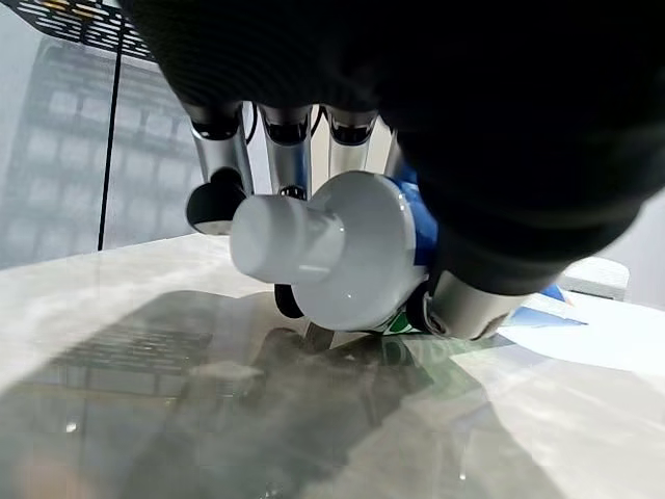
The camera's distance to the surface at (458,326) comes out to 0.115m.
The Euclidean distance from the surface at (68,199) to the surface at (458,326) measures 0.575m.
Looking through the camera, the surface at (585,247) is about 0.070m away.
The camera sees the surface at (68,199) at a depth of 0.477m.
